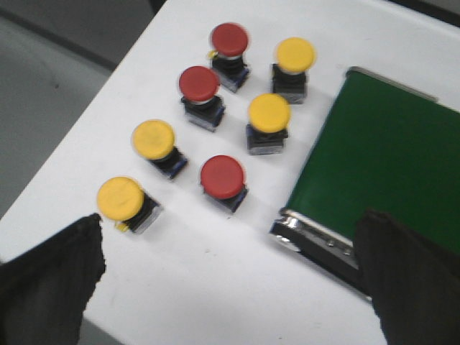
[request] How wide is the red button at (x=223, y=174) from the gripper's point of view? [m] Leave out the unit.
[reply] 0.036
[request] The yellow button at (x=269, y=109): how wide? [m] Leave out the unit.
[reply] 0.036
